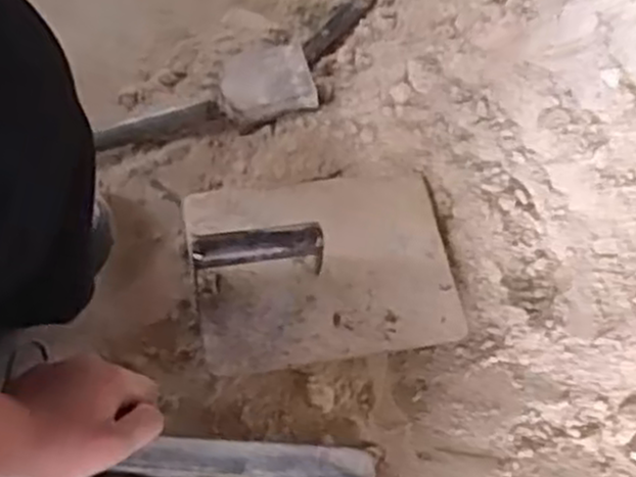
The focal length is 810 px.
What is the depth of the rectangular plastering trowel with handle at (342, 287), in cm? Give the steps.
Edge pixels: (192, 291), (450, 256)
Physical size ~ 20.6 cm
Apparent size = sqrt((450 - 192)**2 + (291 - 256)**2) = 260 px
Distance from the camera = focal length * physical size / apparent size = 810 * 20.6 / 260 = 64.2 cm
